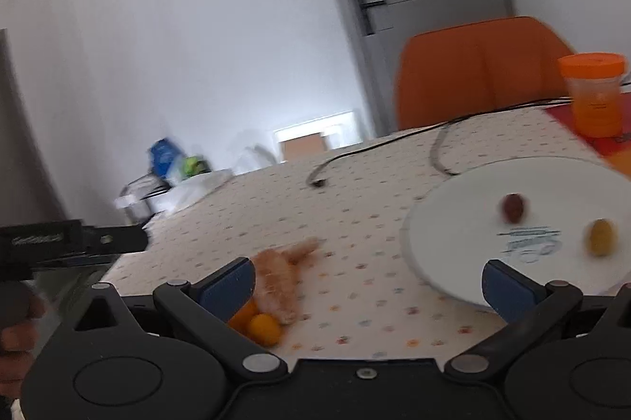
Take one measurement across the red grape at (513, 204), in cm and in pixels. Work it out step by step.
Physical size ≈ 2.7 cm
Edges: (513, 193), (513, 224)
Size in the image = 224 - 193 = 31 px
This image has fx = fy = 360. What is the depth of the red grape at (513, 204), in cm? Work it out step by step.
Distance = focal length * physical size / size in the image = 360 * 2.7 / 31 = 31.4 cm
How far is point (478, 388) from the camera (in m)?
0.050
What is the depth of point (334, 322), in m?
0.260
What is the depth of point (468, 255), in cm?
28.1
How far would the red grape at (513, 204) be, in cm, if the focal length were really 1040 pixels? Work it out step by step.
Distance = focal length * physical size / size in the image = 1040 * 2.7 / 31 = 90.6 cm
